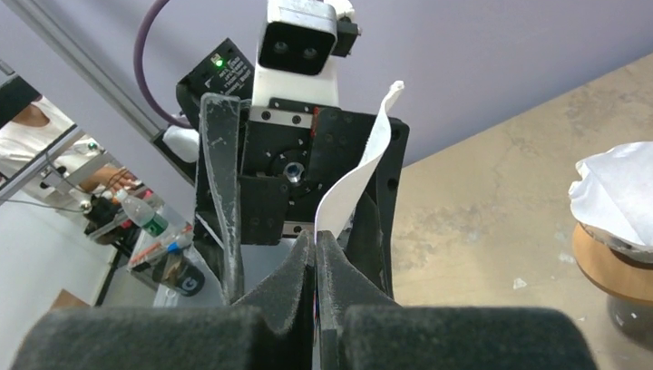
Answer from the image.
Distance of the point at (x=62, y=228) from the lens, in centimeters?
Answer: That's 273.0 centimeters.
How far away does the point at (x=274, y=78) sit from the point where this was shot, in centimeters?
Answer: Close to 25.4 centimeters.
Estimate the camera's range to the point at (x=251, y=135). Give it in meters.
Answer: Somewhere near 0.255 meters.
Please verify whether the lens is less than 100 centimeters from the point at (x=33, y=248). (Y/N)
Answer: N
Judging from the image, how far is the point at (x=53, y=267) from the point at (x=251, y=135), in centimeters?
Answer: About 294.3 centimeters apart.
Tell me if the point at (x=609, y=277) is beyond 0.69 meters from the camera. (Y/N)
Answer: N
